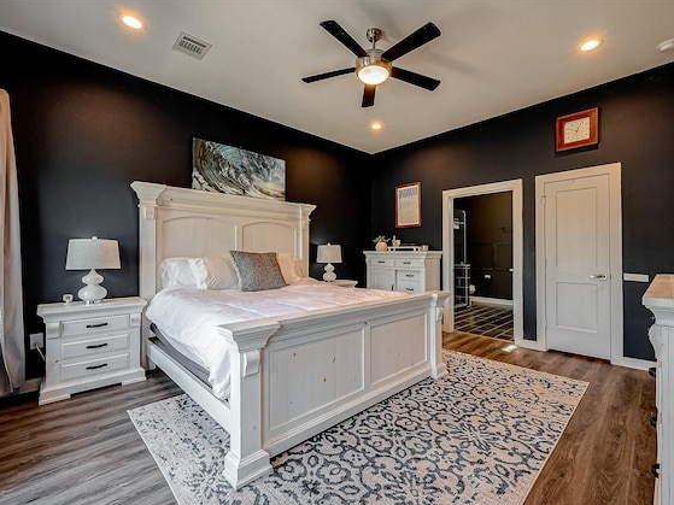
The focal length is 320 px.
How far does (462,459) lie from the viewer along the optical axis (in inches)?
69.6

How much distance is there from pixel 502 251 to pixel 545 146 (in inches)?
143

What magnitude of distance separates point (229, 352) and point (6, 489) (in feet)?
3.95

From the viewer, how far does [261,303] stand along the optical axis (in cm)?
247

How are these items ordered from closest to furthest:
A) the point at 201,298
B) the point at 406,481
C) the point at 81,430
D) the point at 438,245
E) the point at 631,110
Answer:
the point at 406,481 → the point at 81,430 → the point at 201,298 → the point at 631,110 → the point at 438,245

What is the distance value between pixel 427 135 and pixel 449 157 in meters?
0.47

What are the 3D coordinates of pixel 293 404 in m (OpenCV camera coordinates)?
(-0.25, 0.88, 1.89)

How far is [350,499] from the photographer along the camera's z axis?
1500 millimetres

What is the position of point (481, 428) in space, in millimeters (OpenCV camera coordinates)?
(937, 1138, 2065)

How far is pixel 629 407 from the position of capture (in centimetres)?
229

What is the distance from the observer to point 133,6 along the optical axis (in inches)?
90.9

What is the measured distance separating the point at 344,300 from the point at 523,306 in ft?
8.72

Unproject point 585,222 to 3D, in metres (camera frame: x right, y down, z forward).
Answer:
(2.68, -0.32, 3.42)

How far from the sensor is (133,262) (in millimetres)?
3222

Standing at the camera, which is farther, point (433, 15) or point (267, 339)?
point (433, 15)

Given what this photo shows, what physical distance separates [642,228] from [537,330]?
4.85 feet

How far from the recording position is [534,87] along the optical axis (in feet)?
10.9

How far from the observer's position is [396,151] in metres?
5.39

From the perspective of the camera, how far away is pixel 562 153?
360 cm

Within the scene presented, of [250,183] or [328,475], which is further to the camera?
[250,183]

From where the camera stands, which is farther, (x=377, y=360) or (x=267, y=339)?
(x=377, y=360)

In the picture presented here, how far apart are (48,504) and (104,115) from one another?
303 cm

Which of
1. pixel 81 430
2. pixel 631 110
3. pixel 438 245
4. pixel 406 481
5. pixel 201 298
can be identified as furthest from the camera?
pixel 438 245
